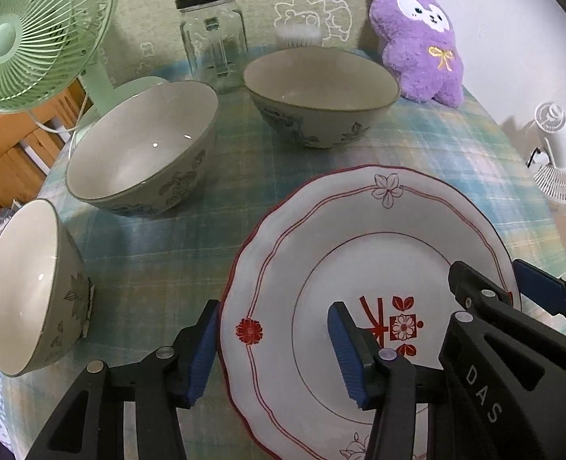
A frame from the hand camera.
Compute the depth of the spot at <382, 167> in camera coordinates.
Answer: 13.1 centimeters
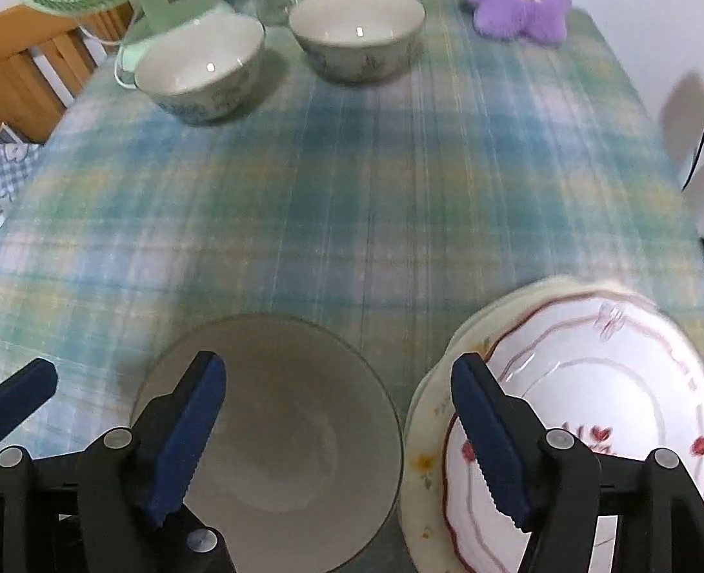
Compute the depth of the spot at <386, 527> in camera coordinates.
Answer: 20.4 centimeters
